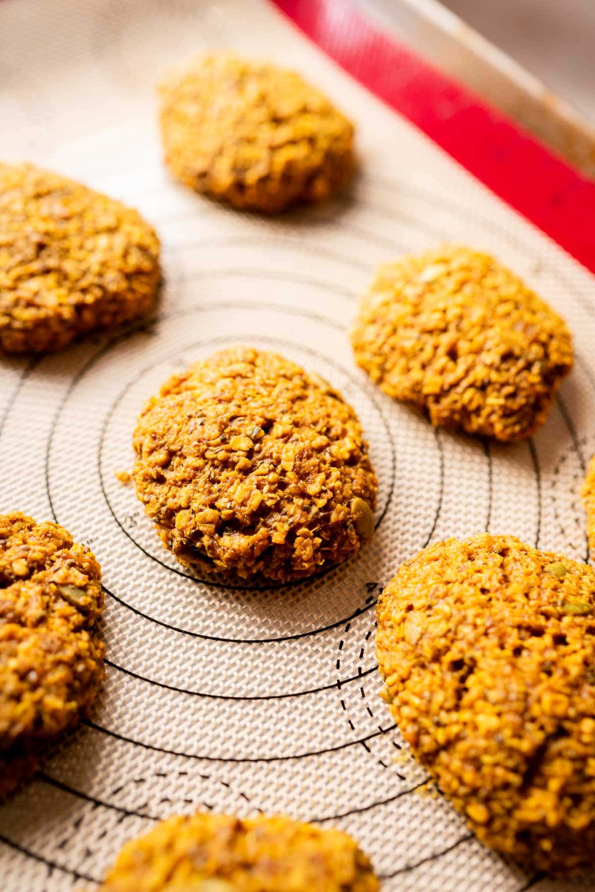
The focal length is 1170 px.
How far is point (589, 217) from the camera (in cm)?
39.0
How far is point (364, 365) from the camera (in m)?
0.348
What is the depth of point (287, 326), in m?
0.363
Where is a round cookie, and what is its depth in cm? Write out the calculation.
Pixel: (253, 468)
Edges: (150, 401), (366, 539)
Apparent span = √((366 - 150)² + (539 - 401)²) = 256 px
True span ≈ 6.8 cm
Distance from the camera = focal length × true span / apparent span = 1170 × 6.8 / 256 = 31.1 cm
